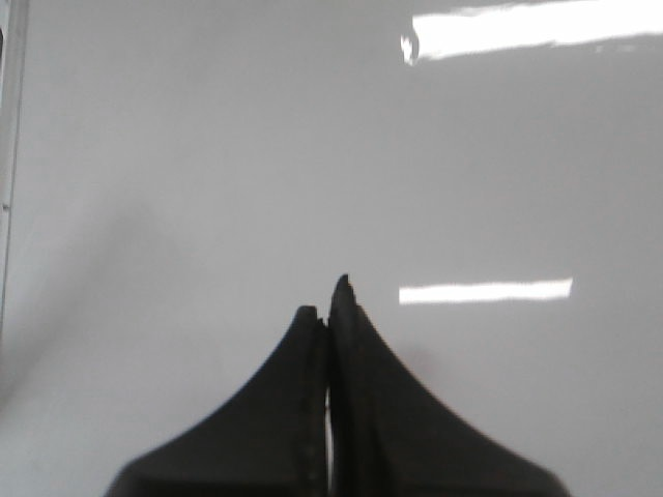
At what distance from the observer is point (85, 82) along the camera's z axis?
1.566 ft

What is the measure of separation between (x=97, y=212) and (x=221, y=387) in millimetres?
190

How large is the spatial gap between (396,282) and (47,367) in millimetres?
307

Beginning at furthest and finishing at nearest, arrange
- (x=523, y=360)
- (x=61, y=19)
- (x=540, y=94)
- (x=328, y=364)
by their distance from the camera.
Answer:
(x=61, y=19)
(x=540, y=94)
(x=523, y=360)
(x=328, y=364)

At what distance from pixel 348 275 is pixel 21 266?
28.8cm

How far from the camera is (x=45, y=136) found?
1.546 ft

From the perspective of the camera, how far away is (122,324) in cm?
44.4

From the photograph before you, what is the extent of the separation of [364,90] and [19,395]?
399mm

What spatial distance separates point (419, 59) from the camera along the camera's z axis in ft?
1.53

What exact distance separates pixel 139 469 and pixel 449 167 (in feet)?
1.39

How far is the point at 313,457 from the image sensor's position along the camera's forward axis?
63 millimetres

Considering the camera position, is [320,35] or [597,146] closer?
[597,146]

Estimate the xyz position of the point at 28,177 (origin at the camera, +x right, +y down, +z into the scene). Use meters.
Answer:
(-0.274, -0.045, 0.466)

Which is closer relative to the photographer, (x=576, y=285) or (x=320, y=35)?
(x=576, y=285)

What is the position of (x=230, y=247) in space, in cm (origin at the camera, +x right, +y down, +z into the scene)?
(-9.0, 1.8, 45.0)

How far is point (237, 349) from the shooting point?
17.20 inches

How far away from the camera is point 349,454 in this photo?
0.259 feet

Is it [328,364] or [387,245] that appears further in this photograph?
[387,245]

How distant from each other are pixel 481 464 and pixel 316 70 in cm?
44.6

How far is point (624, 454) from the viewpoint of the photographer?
40.5 cm

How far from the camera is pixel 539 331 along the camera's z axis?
424 mm

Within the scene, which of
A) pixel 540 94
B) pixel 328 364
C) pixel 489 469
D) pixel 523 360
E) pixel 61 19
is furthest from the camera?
pixel 61 19

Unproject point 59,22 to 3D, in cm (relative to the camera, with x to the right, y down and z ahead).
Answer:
(-25.7, -19.4, 48.6)
